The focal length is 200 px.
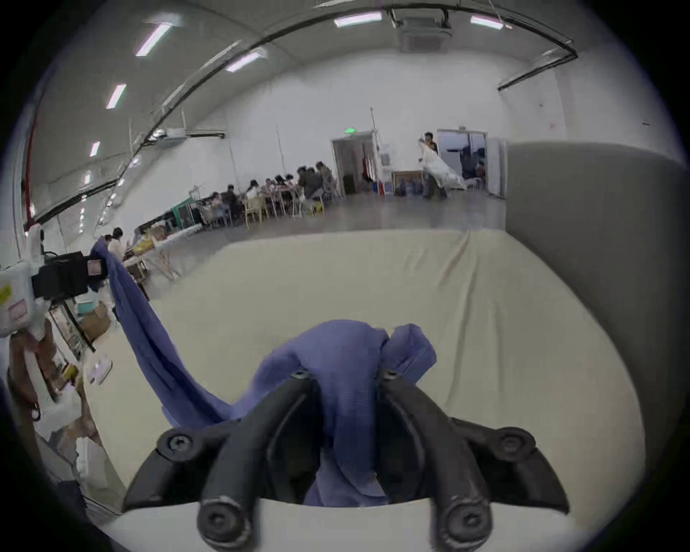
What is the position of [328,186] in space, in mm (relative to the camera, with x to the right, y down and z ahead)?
(-437, -2331, 4981)

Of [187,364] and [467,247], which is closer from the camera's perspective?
[187,364]

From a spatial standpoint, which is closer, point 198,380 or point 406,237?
point 198,380

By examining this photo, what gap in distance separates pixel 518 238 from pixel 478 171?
270.48 inches

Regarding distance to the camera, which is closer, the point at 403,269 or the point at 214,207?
the point at 403,269

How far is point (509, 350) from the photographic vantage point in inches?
13.35

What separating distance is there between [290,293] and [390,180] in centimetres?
628.9

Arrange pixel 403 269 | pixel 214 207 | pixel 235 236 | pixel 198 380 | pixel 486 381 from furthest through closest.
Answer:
pixel 214 207 > pixel 235 236 > pixel 403 269 > pixel 198 380 > pixel 486 381

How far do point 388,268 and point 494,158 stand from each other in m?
6.534

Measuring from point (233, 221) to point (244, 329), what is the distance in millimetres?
6099

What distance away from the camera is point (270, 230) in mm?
4157

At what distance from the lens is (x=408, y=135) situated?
206.69 inches

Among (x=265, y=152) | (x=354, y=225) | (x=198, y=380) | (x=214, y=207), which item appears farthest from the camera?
(x=265, y=152)

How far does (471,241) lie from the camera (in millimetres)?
867

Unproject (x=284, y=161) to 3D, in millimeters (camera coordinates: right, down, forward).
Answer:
(-2247, -4240, 6551)

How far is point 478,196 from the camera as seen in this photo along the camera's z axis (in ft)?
16.361

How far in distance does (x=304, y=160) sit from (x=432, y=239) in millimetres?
7010

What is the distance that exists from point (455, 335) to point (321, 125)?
7479 millimetres

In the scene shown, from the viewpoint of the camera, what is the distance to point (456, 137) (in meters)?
4.947

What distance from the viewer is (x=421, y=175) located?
5370 mm

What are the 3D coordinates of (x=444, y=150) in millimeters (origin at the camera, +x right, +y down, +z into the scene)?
(3201, -4086, 5294)

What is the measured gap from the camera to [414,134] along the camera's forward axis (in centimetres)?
517.9

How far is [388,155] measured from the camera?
18.621 feet
